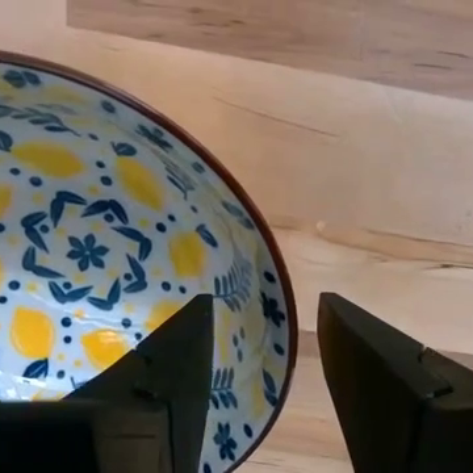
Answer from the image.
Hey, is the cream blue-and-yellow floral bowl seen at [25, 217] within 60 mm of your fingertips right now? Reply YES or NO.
NO

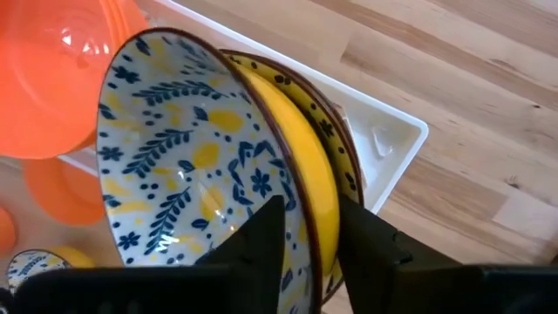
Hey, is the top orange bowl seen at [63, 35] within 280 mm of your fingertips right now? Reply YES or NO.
YES

